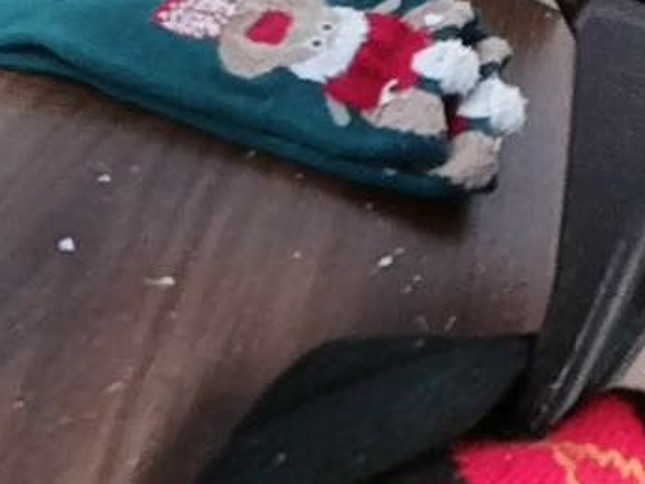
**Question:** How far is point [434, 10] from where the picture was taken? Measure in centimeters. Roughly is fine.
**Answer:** ~19 cm

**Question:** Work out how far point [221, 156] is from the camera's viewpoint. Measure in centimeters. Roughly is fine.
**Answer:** ~16 cm

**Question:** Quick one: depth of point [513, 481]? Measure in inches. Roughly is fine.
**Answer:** ~3 in

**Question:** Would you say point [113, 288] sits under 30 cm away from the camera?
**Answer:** Yes

